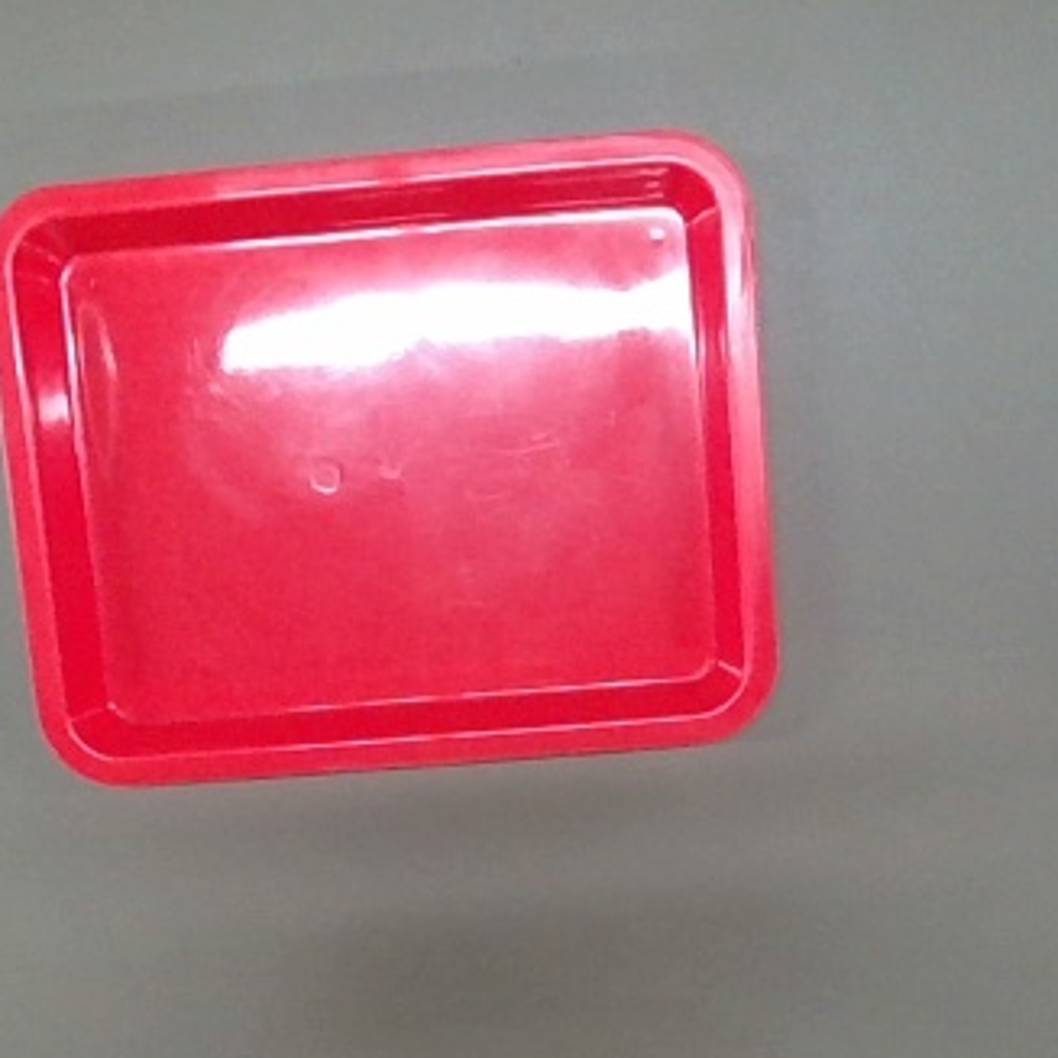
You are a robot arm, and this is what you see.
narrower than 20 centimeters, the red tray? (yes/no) no
